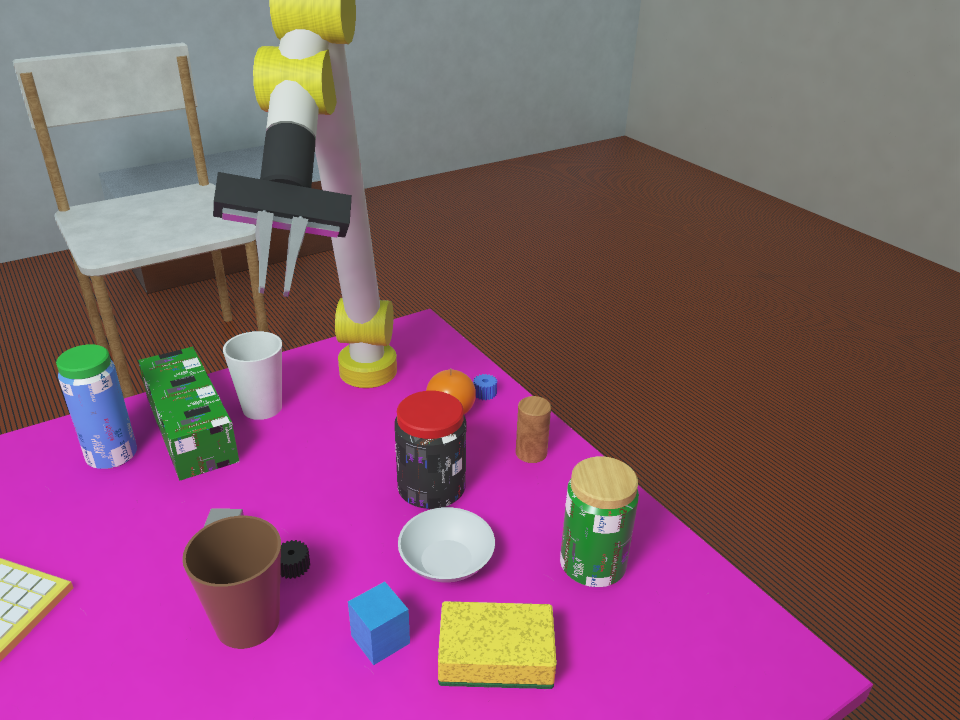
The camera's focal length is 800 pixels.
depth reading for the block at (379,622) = 76 centimetres
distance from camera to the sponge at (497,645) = 76 centimetres
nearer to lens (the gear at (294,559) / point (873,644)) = the gear at (294,559)
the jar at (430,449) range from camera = 91 centimetres
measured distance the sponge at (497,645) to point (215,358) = 186 centimetres
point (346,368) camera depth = 116 centimetres
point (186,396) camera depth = 103 centimetres
